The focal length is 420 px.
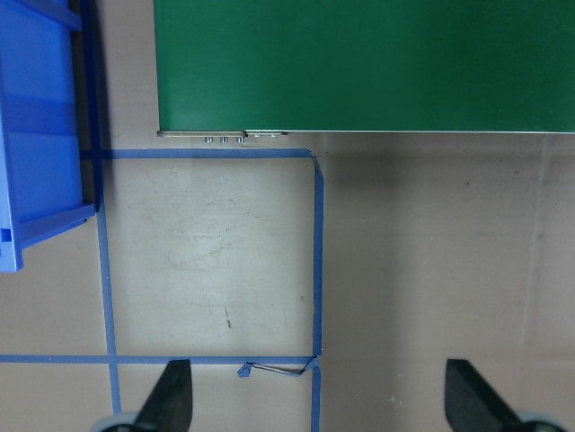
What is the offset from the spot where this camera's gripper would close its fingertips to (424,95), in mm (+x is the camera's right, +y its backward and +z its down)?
(106, -207, -165)

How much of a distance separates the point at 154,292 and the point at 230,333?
98 millimetres

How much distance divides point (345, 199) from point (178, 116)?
193 millimetres

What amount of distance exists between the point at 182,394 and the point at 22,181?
29.8 cm

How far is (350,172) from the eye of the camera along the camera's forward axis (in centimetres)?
44.8

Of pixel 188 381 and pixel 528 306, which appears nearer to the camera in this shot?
pixel 188 381

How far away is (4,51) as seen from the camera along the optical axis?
0.319 m

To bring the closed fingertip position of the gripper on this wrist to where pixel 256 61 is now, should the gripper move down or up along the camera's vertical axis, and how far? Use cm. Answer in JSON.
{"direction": "up", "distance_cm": 19.3}

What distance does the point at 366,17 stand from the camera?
0.356 m

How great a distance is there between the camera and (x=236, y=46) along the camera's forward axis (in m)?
0.360

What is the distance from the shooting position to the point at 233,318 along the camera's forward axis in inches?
18.82

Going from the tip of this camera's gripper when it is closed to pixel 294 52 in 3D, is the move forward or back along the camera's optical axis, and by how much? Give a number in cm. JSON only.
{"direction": "forward", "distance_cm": 20.1}

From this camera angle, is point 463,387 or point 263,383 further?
point 263,383

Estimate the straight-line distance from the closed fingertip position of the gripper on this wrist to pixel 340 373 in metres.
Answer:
0.355

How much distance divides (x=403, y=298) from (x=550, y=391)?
21.3 cm

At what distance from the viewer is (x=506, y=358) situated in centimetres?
48.5

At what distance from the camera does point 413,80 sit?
1.197ft

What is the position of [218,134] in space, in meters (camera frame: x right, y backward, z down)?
(-0.064, -0.372, -0.074)

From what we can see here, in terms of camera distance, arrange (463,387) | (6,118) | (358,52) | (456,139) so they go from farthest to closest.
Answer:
1. (456,139)
2. (358,52)
3. (6,118)
4. (463,387)

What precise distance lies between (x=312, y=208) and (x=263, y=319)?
0.140 metres

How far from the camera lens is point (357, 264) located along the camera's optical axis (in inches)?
18.33

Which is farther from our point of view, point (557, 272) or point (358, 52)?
point (557, 272)

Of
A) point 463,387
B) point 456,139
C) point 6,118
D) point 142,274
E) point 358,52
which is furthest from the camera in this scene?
point 142,274

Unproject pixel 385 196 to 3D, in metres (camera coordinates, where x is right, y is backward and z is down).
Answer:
(0.104, -0.452, -0.023)

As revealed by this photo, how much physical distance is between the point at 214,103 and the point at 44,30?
0.552 ft

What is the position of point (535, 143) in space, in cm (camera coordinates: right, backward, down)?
(26.1, -44.1, -7.8)

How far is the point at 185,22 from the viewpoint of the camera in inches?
14.05
